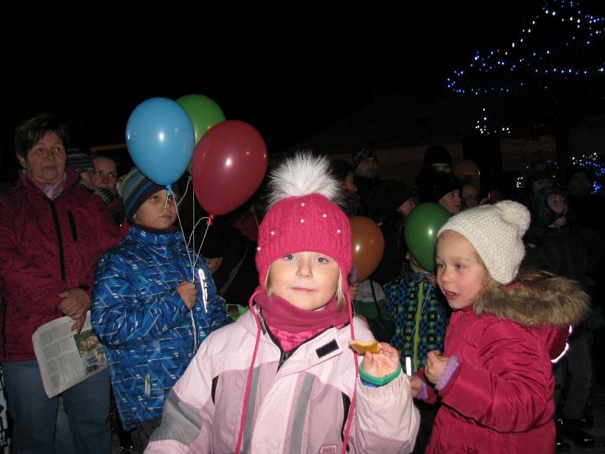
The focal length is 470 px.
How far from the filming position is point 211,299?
2.67 metres

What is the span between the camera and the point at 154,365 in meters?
2.33

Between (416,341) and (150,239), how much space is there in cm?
193

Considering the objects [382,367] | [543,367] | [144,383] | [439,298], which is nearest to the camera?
[382,367]

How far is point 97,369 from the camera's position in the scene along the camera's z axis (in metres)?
2.75

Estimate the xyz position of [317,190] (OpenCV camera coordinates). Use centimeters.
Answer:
(7, -15, 200)

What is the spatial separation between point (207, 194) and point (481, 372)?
1751 millimetres

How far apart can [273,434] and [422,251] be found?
80.5 inches

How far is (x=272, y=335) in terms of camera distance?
178 cm

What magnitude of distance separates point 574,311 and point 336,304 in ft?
3.23

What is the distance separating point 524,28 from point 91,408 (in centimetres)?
904

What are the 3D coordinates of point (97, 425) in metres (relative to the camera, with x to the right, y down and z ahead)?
(-1.22, 1.18, 2.80)

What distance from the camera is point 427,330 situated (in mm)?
3273

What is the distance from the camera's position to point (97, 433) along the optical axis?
110 inches

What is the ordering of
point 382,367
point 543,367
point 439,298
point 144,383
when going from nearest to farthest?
point 382,367 < point 543,367 < point 144,383 < point 439,298

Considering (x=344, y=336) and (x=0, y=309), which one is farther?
(x=0, y=309)

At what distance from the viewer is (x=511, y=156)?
13.6 metres

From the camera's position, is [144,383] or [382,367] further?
[144,383]

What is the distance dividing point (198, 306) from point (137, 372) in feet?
1.46

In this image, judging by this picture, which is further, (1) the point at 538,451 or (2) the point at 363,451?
(1) the point at 538,451

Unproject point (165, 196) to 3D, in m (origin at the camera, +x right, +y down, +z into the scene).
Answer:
(-0.77, -0.17, 2.65)

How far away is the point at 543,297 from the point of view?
6.45ft

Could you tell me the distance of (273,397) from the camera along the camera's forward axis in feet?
5.38
